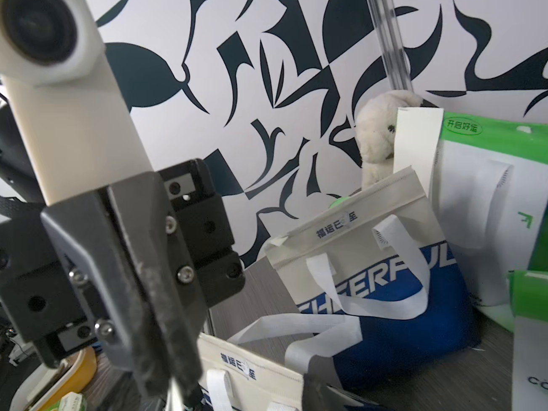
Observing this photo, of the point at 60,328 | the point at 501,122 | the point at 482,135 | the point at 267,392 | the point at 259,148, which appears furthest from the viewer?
the point at 259,148

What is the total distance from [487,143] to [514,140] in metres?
0.026

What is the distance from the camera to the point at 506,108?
0.633 m

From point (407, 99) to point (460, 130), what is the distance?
0.901 ft

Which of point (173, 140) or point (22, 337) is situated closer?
point (22, 337)

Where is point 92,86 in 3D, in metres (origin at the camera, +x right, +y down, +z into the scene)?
(-0.069, -0.042, 0.100)

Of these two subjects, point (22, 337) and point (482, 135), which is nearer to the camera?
point (22, 337)

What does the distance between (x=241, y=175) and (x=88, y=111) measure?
2.150ft

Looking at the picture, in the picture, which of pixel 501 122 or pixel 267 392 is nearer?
pixel 267 392

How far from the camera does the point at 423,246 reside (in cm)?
35.9

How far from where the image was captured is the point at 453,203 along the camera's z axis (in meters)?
0.395

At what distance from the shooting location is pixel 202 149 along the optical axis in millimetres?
691

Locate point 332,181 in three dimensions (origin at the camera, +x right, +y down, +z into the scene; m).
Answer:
(0.159, -0.060, 0.858)

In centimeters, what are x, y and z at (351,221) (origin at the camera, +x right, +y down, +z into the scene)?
(8.9, 2.0, 36.2)

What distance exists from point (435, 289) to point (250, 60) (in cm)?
55.7

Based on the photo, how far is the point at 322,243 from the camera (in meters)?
0.364

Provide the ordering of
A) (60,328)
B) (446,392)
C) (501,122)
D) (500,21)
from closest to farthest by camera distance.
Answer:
1. (60,328)
2. (501,122)
3. (446,392)
4. (500,21)

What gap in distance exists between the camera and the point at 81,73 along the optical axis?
9.5 cm

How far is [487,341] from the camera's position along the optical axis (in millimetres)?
427

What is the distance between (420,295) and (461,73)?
503 millimetres

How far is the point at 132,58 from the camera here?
57.0cm

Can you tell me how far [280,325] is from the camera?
34.8 cm
